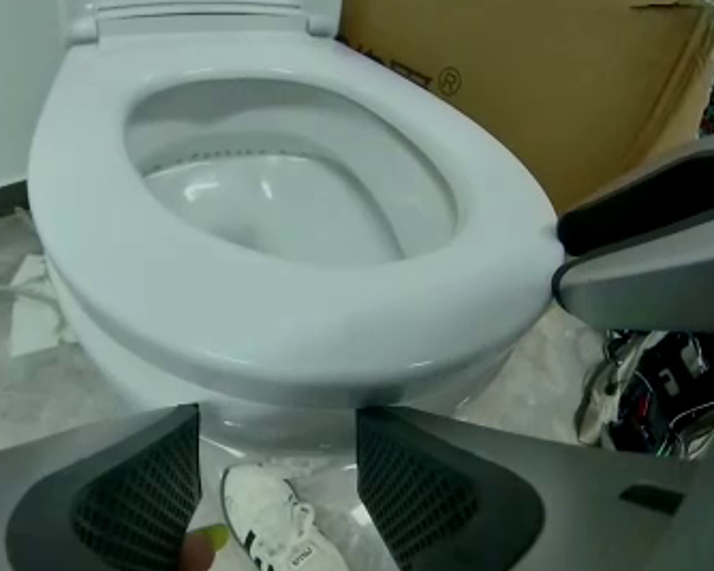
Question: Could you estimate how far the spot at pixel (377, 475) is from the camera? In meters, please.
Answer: 0.091 meters.

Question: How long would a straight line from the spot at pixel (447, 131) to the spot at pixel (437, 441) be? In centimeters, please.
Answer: 18.4 centimeters.

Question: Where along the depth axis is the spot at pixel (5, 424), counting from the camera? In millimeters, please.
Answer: 314 millimeters.

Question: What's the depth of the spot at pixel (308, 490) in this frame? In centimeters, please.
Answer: 44.8 centimeters.

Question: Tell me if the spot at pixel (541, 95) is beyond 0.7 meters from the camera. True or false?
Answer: False.

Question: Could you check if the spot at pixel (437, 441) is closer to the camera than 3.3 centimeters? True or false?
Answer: False.

